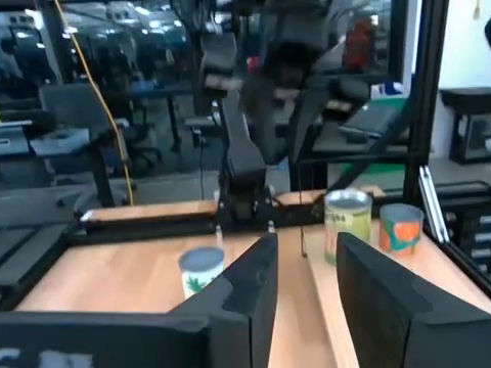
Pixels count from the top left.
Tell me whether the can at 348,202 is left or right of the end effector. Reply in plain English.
Relative to the gripper, the can at 348,202 is on the right.
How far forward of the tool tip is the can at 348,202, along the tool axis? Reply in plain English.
The approach depth from the fingertips to the can at 348,202 is about 0.341 metres.
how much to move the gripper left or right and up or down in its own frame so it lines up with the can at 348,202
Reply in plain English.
The sideways and vertical offset from the gripper's axis to the can at 348,202 is 0.093 metres right and 0.127 metres down.
